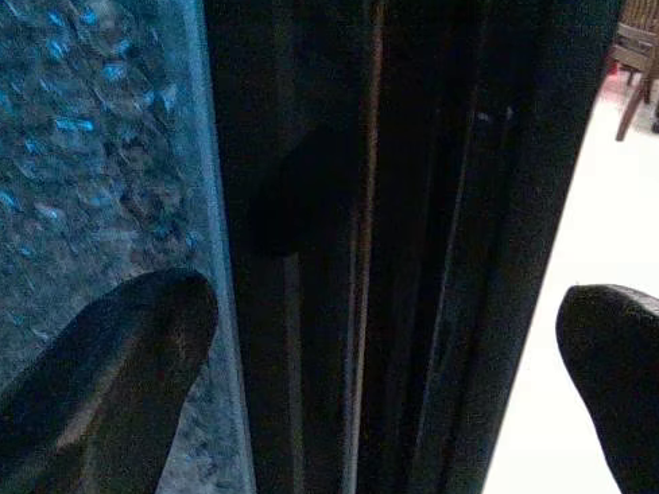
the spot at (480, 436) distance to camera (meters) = 0.143
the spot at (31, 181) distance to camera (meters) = 0.103
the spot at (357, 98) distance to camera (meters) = 0.090
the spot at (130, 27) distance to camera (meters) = 0.086
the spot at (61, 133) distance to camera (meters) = 0.098
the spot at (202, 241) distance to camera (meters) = 0.108
